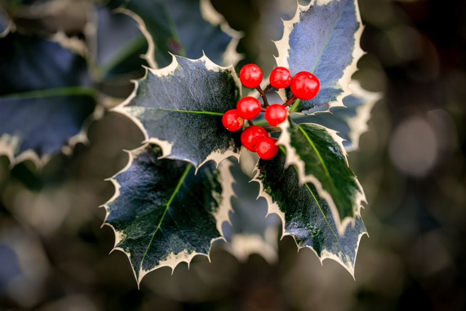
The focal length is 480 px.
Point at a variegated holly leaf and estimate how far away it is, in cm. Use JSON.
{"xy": [167, 209], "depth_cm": 16.5}
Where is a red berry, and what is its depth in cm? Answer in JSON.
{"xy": [305, 85], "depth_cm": 13.7}
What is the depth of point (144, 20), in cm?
19.2
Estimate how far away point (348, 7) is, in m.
0.15
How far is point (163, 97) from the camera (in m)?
0.14
